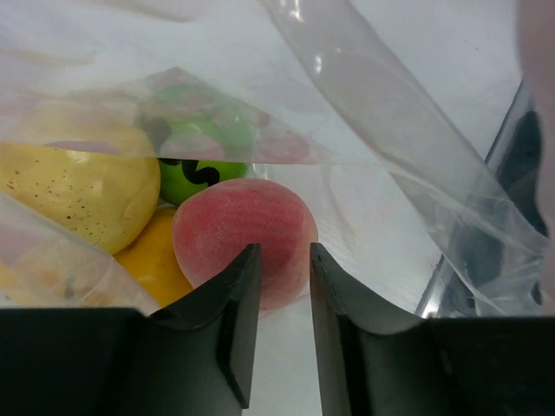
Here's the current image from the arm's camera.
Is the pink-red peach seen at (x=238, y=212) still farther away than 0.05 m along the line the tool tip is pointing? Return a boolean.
false
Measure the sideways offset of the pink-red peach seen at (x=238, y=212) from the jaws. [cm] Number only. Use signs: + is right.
-2.2
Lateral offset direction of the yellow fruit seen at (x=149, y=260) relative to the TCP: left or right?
left
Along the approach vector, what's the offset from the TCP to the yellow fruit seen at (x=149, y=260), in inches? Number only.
0.9
